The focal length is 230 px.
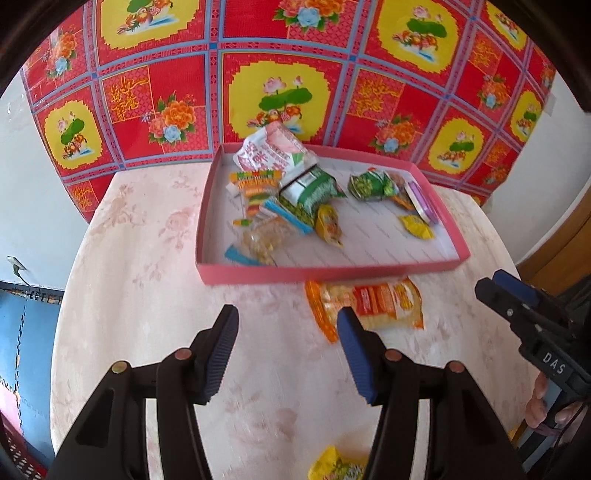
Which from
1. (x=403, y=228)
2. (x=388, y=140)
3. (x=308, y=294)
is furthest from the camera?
(x=388, y=140)

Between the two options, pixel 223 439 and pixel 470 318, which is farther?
pixel 470 318

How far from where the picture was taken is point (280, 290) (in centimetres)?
18.3

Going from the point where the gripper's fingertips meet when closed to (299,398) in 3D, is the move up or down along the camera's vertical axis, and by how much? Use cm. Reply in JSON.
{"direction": "down", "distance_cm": 7.0}

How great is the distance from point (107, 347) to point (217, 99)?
0.269 m

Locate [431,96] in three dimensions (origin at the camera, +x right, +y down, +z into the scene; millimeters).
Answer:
(193, -206, 200)

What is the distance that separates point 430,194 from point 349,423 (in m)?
0.290

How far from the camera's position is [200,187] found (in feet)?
0.791

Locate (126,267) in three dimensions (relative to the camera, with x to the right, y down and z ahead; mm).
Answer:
(-148, 15, 172)

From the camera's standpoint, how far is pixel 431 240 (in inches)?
9.48

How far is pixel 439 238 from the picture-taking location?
0.244m

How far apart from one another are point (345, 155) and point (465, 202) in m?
0.256

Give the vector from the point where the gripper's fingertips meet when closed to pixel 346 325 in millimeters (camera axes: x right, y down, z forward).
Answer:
(28, 0, -32)

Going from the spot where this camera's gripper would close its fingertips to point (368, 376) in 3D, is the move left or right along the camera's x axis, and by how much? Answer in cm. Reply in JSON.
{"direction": "right", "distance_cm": 2.9}

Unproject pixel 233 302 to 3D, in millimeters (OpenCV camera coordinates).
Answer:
(-41, 40, 172)

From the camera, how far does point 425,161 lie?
0.975 feet

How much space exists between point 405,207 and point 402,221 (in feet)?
0.099

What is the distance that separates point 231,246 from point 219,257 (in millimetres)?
14

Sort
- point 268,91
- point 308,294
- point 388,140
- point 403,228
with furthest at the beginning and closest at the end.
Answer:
1. point 388,140
2. point 403,228
3. point 268,91
4. point 308,294

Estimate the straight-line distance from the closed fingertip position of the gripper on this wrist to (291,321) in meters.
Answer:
0.044

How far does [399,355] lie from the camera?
0.071 meters

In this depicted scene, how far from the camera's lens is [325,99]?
217mm

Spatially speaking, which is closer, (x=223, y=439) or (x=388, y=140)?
(x=223, y=439)

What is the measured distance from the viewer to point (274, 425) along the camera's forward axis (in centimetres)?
12.3

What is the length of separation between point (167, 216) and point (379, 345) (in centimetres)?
22.1

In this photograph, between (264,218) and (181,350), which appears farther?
(264,218)

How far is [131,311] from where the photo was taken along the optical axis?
151 mm
